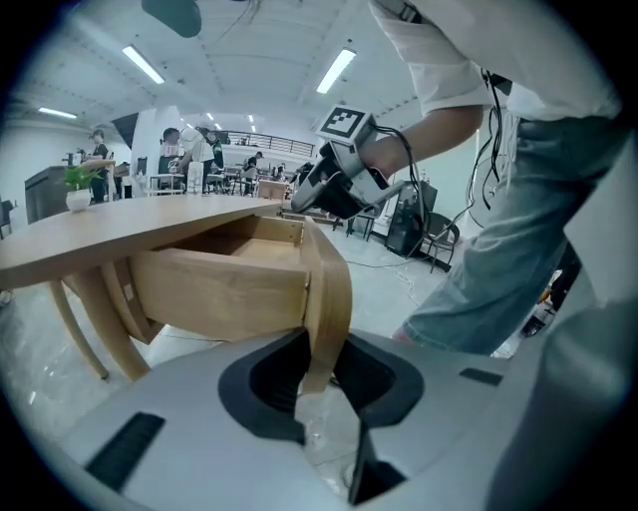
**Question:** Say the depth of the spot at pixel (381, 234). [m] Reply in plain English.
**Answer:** 2.95 m.

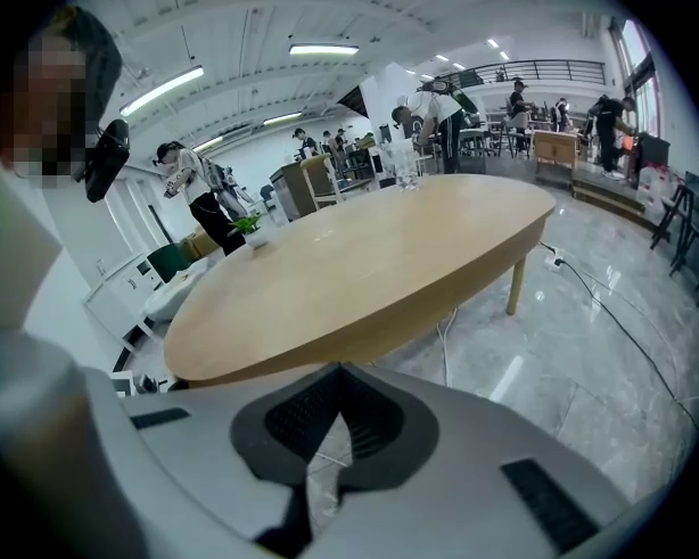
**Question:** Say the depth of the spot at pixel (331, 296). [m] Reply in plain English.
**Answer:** 0.19 m.

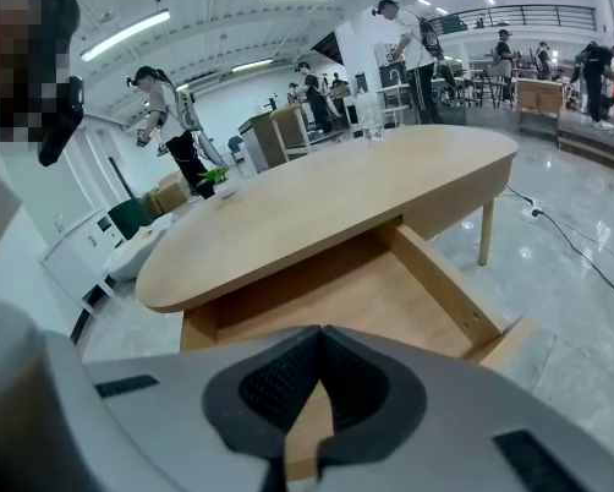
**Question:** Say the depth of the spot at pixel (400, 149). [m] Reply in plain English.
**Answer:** 0.38 m.

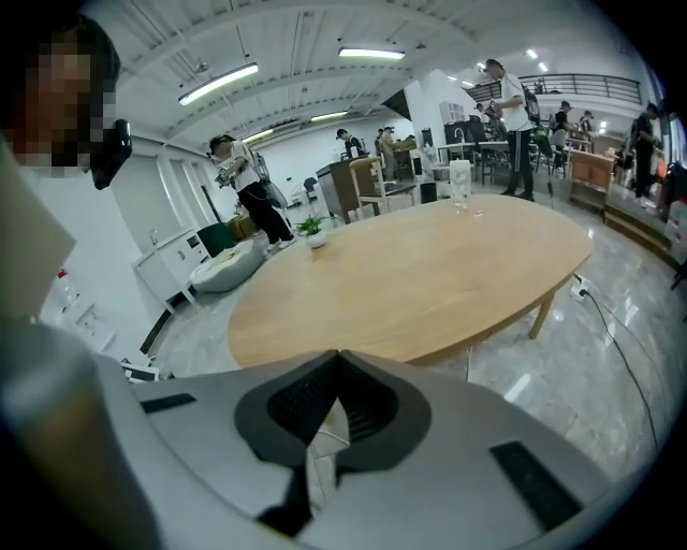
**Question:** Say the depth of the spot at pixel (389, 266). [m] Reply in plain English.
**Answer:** 0.30 m.

